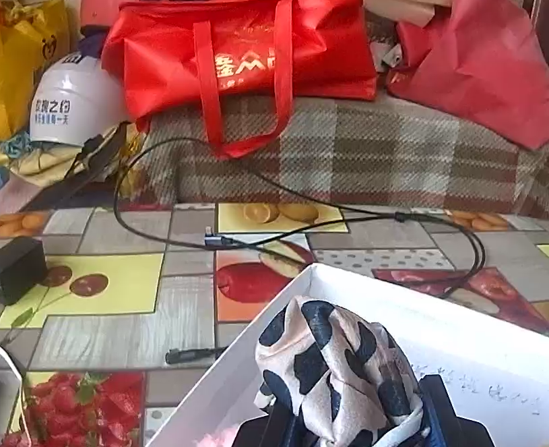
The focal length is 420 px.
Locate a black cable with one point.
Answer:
(298, 232)

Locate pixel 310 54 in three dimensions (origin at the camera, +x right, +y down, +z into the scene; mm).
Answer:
(39, -231, 534)

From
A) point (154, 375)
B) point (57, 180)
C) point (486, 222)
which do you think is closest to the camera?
point (154, 375)

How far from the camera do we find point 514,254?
456 millimetres

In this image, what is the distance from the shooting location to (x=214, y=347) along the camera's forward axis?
301 mm

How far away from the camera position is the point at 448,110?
24.30 inches

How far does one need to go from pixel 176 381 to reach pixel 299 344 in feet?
0.661

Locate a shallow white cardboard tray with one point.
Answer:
(500, 319)

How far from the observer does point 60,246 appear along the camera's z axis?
0.416m

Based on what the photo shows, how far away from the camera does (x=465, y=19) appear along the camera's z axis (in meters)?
0.533

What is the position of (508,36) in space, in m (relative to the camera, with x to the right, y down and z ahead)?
(0.357, -0.325, 0.551)

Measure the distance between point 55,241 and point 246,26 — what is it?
0.372 meters

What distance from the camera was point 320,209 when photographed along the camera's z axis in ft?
1.720

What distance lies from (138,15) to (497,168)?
0.606 m

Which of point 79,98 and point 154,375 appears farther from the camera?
point 79,98

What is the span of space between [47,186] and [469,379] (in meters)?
0.650

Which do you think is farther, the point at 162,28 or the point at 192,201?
the point at 192,201

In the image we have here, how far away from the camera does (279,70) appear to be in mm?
524

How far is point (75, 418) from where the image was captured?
23.0cm
